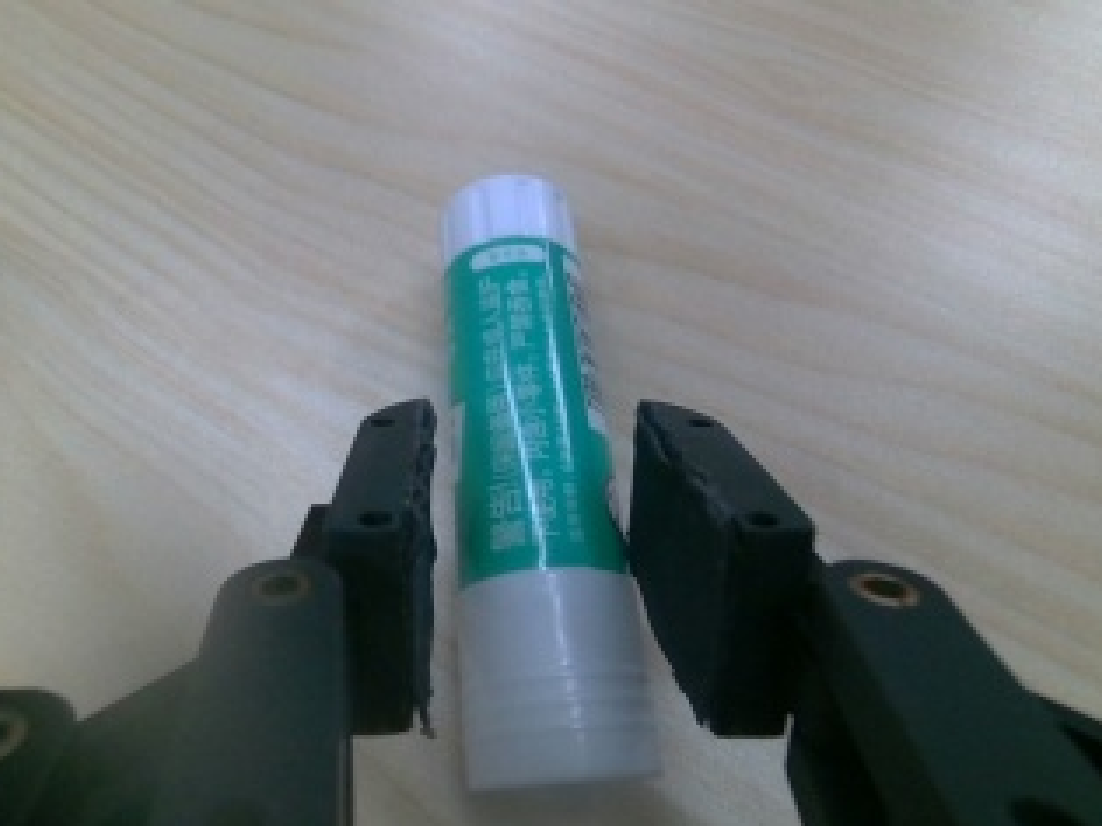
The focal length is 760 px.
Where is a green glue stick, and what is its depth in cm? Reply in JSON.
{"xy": [554, 694], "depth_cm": 8.0}
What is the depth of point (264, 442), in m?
0.139
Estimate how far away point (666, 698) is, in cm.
11.6
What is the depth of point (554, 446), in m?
0.093
